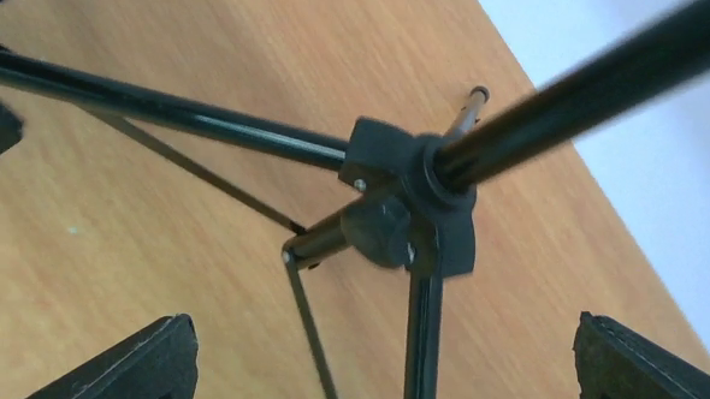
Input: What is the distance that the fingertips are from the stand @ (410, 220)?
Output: Looks like 71 mm.
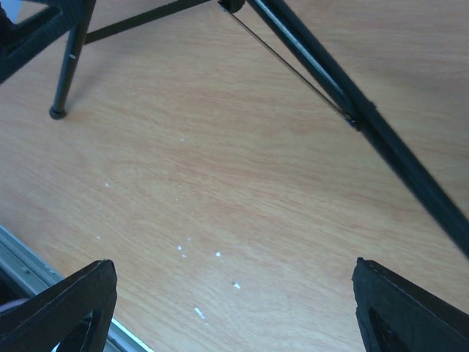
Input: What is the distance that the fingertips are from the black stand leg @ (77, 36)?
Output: Looks like 280 mm.
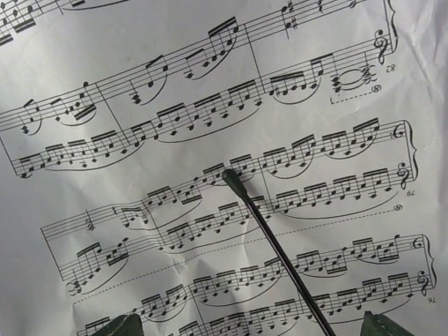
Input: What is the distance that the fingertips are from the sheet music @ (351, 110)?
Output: Looks like 82 mm.
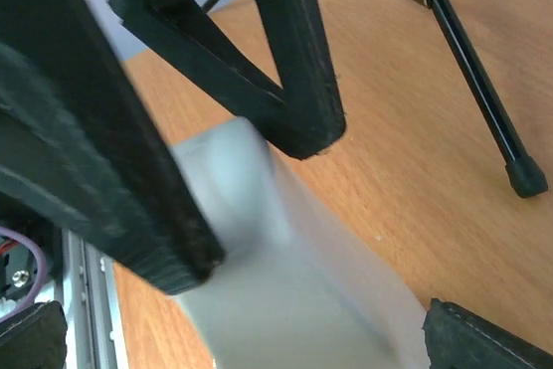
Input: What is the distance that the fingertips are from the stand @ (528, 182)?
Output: Looks like 234 mm.
